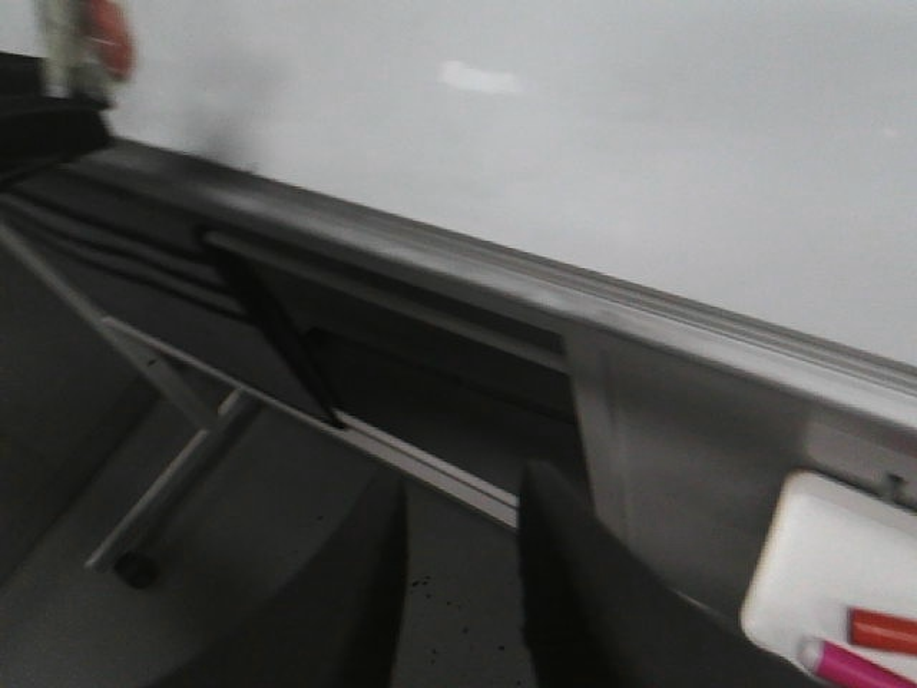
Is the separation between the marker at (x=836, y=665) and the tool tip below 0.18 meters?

no

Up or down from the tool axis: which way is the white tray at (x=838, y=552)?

down

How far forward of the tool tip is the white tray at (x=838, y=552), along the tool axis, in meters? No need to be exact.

0.16

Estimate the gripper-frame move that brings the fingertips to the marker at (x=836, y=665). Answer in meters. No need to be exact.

0.15 right, then 0.16 down, then 0.12 forward

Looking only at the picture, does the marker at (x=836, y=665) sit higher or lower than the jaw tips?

lower

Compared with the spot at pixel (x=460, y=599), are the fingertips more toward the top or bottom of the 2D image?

top

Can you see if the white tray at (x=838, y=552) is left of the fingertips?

no

